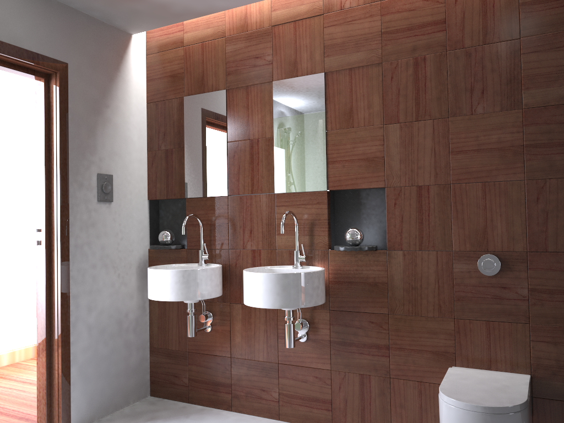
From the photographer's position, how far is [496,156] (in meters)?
2.23

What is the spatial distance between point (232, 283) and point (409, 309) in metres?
1.04

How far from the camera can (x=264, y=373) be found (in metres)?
2.77

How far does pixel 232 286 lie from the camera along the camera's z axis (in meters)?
2.88

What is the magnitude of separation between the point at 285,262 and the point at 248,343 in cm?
53

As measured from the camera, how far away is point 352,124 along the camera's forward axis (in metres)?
2.55

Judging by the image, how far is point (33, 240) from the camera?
4.20 m

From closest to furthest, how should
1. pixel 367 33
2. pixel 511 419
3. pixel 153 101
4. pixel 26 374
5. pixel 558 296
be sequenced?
pixel 511 419 < pixel 558 296 < pixel 367 33 < pixel 153 101 < pixel 26 374

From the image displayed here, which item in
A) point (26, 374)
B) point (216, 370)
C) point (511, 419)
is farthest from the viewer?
point (26, 374)

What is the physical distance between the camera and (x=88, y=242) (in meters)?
2.76

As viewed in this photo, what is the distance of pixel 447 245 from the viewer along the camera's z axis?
91.5 inches

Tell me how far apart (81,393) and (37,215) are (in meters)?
1.01

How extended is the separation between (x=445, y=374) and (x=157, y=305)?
178cm

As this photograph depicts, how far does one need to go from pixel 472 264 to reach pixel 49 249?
2.16m

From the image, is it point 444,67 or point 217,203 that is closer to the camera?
point 444,67

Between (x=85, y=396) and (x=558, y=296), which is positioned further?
(x=85, y=396)

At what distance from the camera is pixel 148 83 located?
3203 mm

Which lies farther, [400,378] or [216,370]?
[216,370]

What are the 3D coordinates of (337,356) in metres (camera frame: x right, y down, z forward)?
(0.29, 0.76, 2.57)

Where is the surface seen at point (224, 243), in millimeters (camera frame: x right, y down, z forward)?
(-339, 189, 2908)

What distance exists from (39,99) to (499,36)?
2.35 meters

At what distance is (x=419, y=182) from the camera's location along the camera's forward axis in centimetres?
239

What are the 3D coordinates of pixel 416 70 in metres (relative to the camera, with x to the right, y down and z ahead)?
(0.66, -0.69, 2.40)
